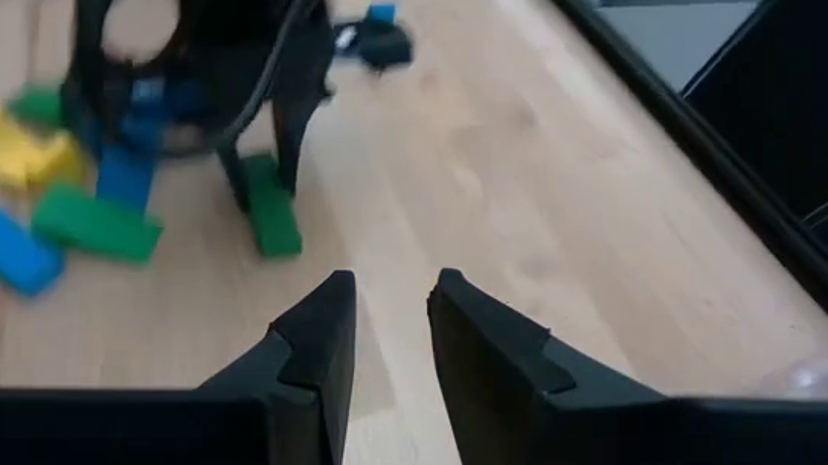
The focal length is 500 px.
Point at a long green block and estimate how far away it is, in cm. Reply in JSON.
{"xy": [89, 223], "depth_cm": 27.4}
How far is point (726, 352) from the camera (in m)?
0.296
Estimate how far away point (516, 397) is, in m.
0.065
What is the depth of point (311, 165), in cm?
34.3
